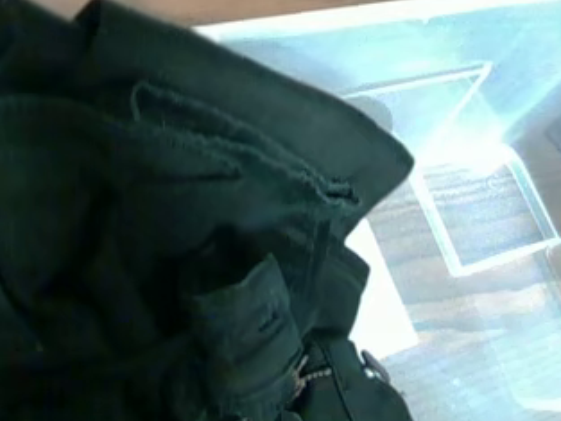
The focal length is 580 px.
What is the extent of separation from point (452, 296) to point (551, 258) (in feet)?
0.24

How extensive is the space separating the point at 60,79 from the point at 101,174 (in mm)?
25

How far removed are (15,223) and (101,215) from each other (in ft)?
0.07

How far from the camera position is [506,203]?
1.160 ft

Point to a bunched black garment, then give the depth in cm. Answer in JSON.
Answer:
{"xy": [137, 273], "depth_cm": 15.1}

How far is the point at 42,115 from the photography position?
0.14 m

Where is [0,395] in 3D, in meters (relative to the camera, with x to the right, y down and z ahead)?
(-0.070, 0.046, 0.138)

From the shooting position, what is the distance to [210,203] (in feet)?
0.52

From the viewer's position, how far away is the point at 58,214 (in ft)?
0.47

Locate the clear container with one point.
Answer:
(475,8)

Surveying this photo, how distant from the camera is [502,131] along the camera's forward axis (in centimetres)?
35.1

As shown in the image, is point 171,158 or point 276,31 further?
point 276,31

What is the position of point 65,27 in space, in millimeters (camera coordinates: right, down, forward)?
(-52, -44, 138)

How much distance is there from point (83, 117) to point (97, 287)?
4.3 cm

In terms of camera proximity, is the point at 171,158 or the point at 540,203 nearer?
the point at 171,158

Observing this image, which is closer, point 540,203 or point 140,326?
point 140,326

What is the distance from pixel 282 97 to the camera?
0.17m

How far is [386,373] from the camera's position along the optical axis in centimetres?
28.2

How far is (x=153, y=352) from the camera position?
14.8 centimetres
